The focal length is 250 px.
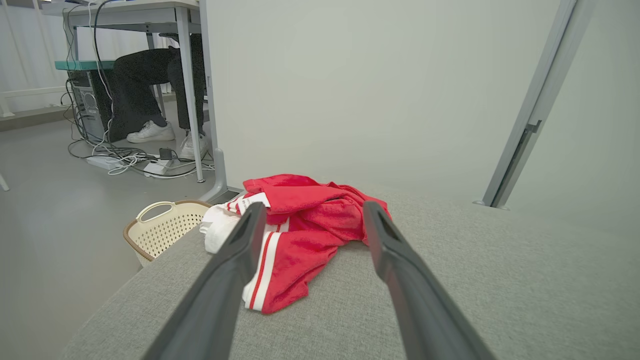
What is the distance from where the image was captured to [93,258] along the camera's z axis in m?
0.77

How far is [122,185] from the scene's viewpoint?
1188mm

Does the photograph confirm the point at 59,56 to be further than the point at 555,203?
Yes

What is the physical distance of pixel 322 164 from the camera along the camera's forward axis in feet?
2.87

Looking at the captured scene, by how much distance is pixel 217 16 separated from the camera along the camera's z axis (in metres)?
0.77

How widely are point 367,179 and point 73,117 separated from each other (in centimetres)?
212.8

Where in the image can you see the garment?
(305, 229)

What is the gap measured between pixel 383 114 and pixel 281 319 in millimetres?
668

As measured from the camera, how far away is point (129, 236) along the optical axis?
2.171 ft

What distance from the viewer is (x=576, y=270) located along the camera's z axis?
0.29m

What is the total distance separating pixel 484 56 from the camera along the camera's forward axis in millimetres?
607

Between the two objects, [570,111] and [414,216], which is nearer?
[414,216]

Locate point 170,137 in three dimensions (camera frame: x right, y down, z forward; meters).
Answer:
(-0.997, -0.368, 1.626)

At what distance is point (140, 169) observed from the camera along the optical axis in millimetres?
1308

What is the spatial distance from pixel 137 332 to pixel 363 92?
0.73 meters

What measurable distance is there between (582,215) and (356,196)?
801 mm

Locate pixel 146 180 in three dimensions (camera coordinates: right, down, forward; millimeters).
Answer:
(-895, -61, 1253)

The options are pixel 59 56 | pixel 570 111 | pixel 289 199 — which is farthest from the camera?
pixel 59 56
